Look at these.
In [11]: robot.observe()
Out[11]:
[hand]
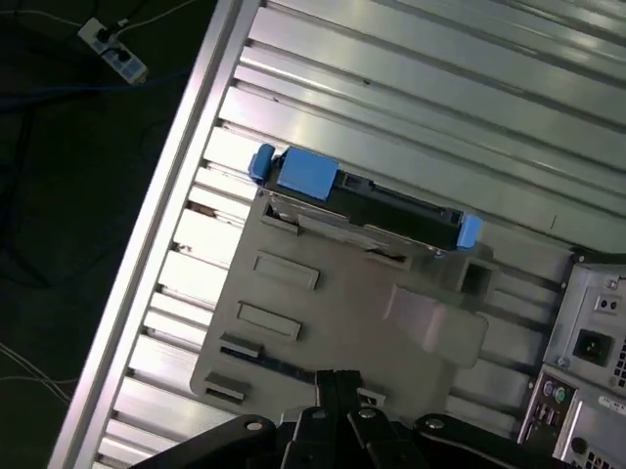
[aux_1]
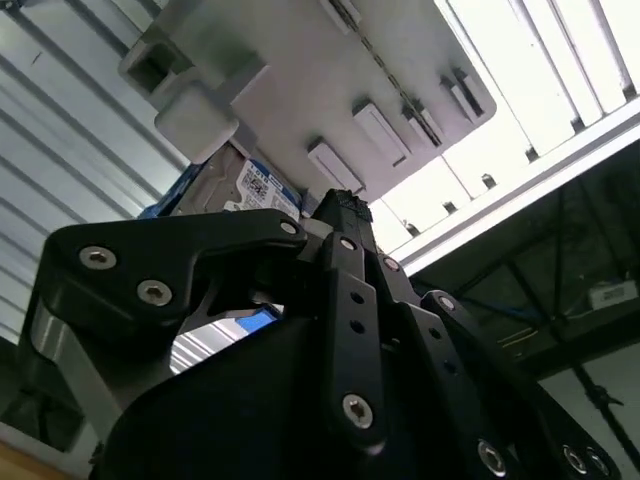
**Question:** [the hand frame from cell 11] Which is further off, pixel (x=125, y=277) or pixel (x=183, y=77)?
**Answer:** pixel (x=183, y=77)

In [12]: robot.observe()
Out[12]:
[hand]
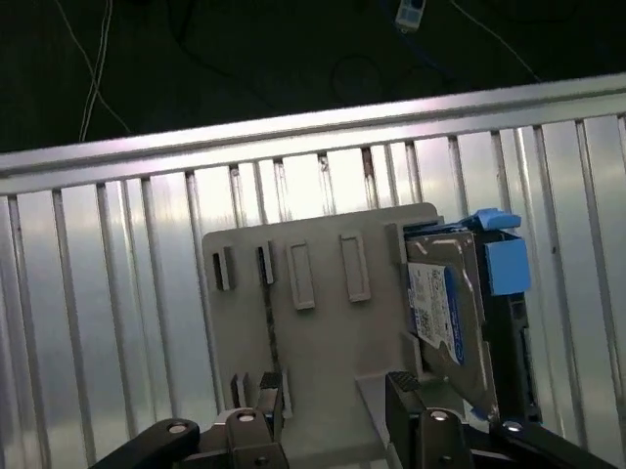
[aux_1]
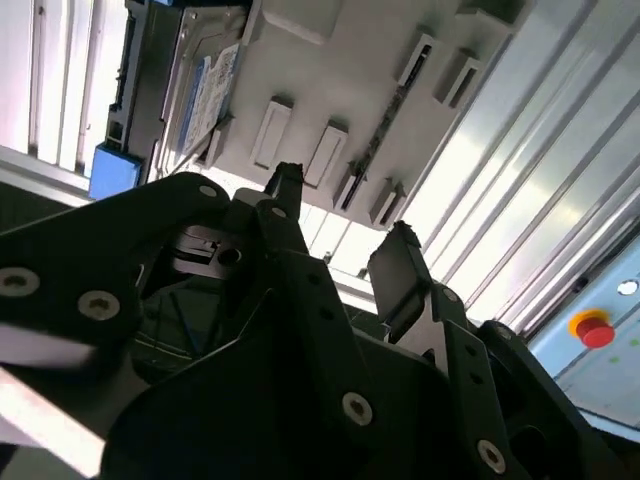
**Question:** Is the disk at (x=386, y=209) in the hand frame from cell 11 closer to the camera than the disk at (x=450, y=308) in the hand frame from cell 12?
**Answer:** yes

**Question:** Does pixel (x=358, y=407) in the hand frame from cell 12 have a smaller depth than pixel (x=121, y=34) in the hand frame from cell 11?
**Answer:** yes

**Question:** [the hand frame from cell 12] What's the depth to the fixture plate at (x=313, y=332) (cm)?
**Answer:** ~33.7 cm

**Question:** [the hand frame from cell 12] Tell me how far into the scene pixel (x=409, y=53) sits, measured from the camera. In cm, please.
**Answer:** ~119.4 cm

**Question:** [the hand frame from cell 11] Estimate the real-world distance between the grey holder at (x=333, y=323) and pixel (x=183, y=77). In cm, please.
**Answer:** ~111.0 cm

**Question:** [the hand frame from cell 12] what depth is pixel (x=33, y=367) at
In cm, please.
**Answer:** ~34.0 cm

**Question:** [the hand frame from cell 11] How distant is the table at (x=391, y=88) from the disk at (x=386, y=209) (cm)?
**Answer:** ~20.6 cm

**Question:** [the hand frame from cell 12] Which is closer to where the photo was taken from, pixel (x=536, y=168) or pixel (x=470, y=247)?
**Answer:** pixel (x=470, y=247)

